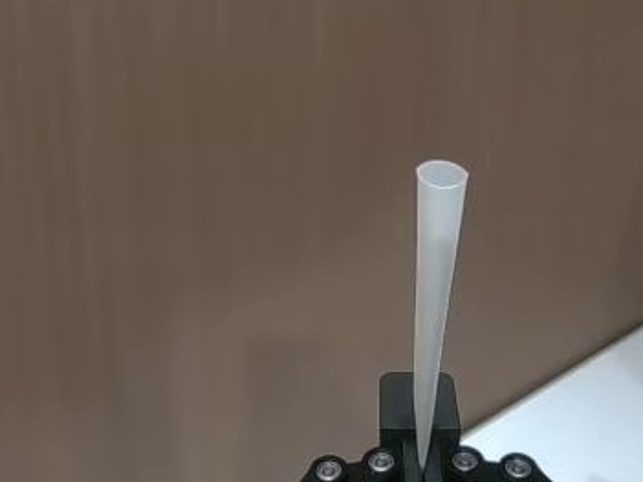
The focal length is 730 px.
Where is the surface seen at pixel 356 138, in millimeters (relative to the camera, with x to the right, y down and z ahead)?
(19, -55, 386)

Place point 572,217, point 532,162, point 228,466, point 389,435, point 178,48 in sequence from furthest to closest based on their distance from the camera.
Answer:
1. point 572,217
2. point 532,162
3. point 228,466
4. point 178,48
5. point 389,435

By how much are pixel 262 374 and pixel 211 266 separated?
7.8cm

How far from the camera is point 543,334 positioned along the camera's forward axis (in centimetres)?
58.5

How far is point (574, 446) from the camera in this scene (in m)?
0.538

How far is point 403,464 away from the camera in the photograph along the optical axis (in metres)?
0.144

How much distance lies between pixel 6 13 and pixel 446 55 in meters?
0.235

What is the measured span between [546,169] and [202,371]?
28.6cm

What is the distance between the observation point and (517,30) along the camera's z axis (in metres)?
0.439

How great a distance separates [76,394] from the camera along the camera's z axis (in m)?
0.330

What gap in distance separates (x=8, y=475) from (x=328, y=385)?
0.181 metres

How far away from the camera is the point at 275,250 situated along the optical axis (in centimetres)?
37.5

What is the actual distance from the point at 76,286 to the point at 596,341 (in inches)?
19.73

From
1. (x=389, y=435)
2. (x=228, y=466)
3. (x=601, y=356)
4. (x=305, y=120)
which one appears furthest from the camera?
(x=601, y=356)

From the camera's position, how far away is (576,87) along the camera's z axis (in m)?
0.497

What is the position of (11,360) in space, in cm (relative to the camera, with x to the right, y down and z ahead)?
(-12.5, 4.9, 30.6)

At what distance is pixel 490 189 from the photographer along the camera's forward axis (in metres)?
0.474

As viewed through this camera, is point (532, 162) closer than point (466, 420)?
Yes

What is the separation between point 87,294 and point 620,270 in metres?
0.492

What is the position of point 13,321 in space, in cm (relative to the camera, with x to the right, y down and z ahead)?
(-12.2, 3.2, 30.1)

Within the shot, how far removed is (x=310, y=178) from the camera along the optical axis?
37.6 cm

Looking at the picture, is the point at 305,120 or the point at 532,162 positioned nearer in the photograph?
the point at 305,120

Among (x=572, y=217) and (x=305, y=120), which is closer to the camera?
(x=305, y=120)
